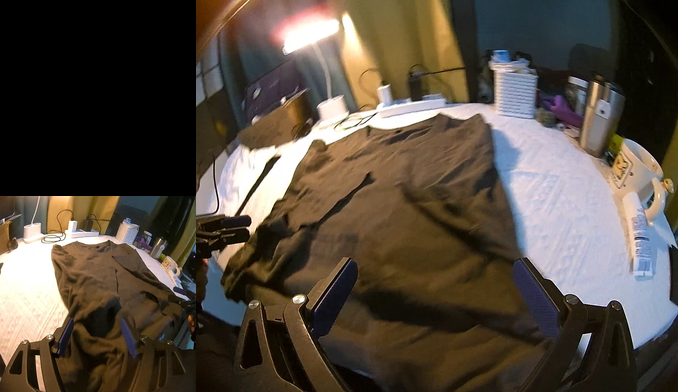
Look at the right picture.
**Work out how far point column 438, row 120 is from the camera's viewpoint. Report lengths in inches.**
14.1 inches

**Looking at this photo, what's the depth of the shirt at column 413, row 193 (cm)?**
23.5 centimetres

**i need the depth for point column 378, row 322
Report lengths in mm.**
130 millimetres

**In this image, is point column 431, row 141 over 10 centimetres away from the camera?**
yes

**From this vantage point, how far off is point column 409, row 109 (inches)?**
17.7 inches

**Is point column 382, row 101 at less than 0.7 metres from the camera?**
yes

